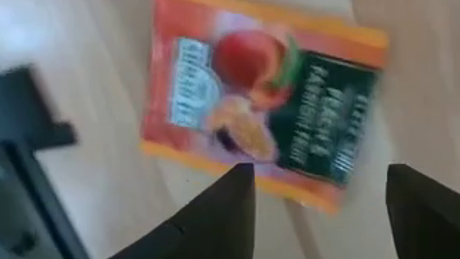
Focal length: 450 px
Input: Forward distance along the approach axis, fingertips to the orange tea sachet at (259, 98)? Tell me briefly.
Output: That'd be 4.4 centimetres.
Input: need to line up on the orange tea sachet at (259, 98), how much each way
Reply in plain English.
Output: Needs 1.7 centimetres left and 0.5 centimetres up to point at the orange tea sachet at (259, 98).
